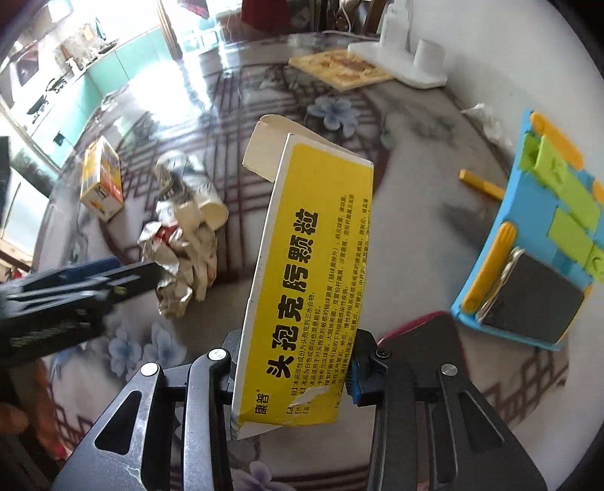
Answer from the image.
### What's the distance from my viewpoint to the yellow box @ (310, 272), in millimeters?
approx. 77 mm

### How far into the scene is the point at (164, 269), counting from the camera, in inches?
approx. 5.7 in

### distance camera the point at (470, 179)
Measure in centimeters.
approx. 21.8 cm

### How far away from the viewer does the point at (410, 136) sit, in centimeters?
approx. 25.6 cm

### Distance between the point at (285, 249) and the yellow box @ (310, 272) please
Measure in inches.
approx. 0.4 in

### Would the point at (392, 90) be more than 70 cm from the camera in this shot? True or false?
false

